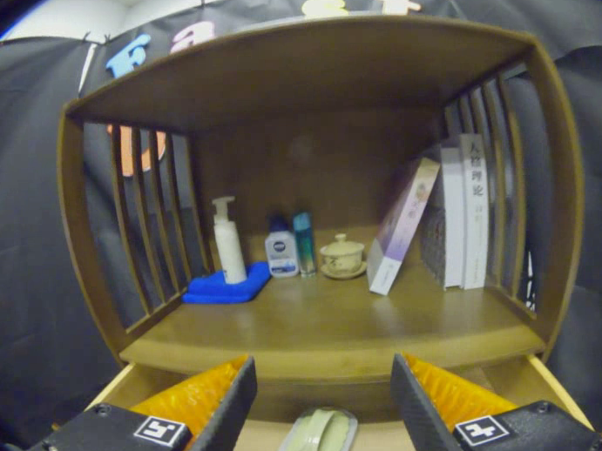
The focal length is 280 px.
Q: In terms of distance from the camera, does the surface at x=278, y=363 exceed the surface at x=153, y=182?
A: No.
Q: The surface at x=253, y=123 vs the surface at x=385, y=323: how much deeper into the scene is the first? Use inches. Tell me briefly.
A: Something like 9.0 inches.
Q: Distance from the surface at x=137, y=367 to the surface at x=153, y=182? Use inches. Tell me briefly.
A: Estimated: 14.4 inches.
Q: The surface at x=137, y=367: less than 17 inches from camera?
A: Yes.
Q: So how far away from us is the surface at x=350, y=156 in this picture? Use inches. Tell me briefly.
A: Approximately 20.6 inches.
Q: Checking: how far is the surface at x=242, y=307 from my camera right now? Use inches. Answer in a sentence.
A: The surface at x=242, y=307 sits about 16.8 inches away.
